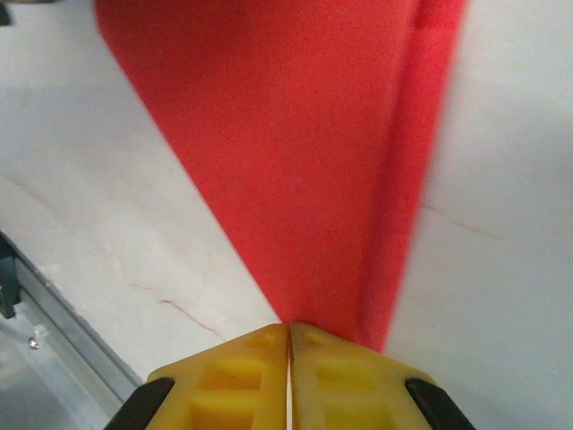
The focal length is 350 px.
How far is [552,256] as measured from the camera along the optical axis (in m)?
0.058

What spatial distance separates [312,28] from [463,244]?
5.1 cm

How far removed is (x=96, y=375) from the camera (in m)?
0.210

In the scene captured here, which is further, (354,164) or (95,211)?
(95,211)

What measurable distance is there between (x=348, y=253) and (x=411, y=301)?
17 mm

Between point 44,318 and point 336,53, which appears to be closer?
point 336,53

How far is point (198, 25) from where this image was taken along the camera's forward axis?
0.084 meters

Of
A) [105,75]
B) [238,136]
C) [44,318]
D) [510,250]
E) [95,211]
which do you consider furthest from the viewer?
[44,318]

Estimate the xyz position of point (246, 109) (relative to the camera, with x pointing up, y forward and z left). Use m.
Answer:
(0.025, 0.084, 0.009)

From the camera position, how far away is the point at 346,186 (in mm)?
75

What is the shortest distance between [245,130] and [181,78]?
0.082 ft

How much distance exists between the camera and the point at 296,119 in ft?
0.253

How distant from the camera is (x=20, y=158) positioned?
177mm

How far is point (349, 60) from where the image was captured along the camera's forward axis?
66 mm

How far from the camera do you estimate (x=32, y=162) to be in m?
0.170

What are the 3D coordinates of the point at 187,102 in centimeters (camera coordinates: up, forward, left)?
(3.1, 9.5, 2.6)

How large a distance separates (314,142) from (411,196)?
0.023 m
